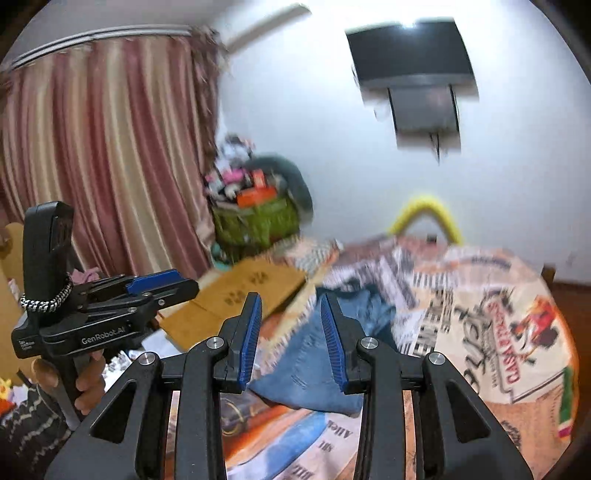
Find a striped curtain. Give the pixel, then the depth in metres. (111,148), 1.1 m
